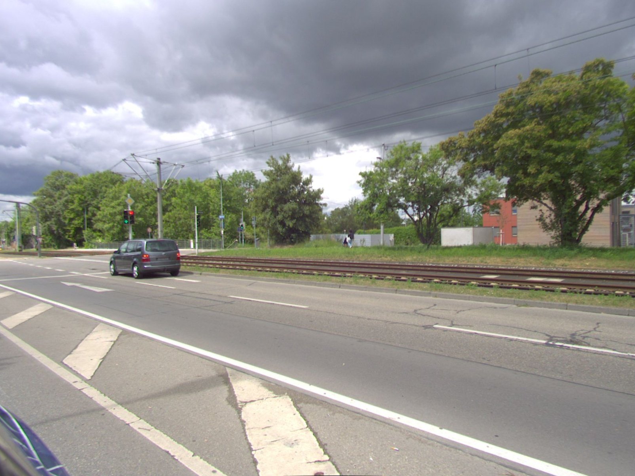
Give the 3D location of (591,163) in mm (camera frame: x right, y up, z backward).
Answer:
(10950, 2910, -15285)

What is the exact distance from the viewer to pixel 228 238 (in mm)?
51527

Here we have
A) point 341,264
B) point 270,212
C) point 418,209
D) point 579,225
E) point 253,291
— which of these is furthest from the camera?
point 270,212

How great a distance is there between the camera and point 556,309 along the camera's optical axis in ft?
24.9

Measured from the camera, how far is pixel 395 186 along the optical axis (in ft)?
75.5

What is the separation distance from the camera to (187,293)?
11661 millimetres

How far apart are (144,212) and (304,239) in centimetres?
4963

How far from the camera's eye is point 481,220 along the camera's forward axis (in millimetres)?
64879

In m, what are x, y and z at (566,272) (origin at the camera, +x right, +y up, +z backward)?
(9.19, -1.23, -14.18)

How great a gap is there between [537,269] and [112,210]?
7815 centimetres

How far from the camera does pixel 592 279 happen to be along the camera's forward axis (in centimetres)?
1239

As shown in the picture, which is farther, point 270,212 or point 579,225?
point 270,212

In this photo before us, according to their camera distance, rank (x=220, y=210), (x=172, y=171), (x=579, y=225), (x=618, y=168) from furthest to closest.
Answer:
(x=220, y=210) > (x=172, y=171) > (x=579, y=225) > (x=618, y=168)

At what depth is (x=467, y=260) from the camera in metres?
18.3

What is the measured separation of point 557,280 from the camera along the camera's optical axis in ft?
39.5

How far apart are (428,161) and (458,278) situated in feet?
35.9

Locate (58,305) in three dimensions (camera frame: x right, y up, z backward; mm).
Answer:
(-6339, -1605, -10049)

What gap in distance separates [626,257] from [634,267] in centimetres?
161

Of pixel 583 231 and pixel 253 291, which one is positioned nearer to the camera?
pixel 253 291

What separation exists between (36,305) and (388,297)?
29.0 ft

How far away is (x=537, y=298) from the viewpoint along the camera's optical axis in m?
8.40

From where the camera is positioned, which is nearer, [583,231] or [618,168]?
[618,168]

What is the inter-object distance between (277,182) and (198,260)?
1498cm
